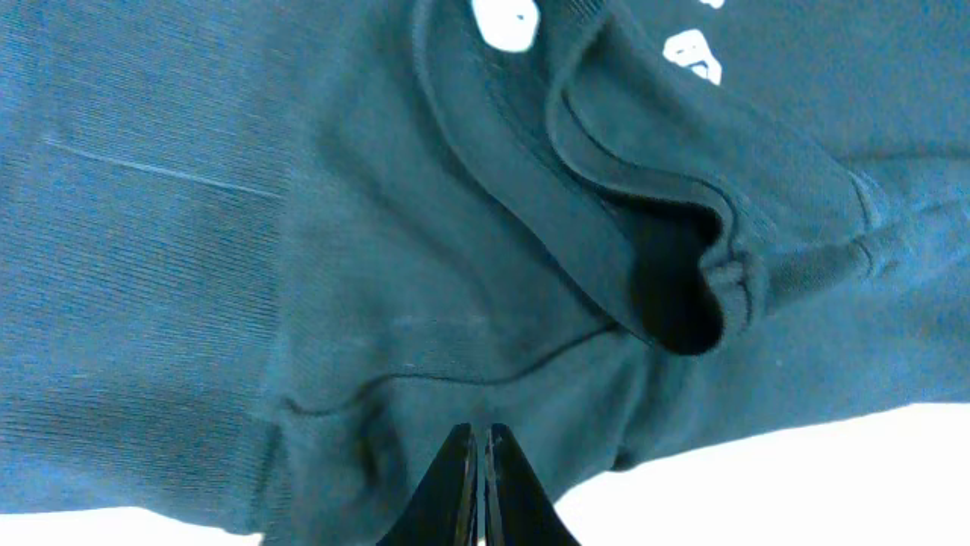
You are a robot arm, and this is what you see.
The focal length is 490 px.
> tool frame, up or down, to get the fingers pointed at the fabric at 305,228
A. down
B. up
B
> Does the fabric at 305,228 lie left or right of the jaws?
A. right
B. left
B
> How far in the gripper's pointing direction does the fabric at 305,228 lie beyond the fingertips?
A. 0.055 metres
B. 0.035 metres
B
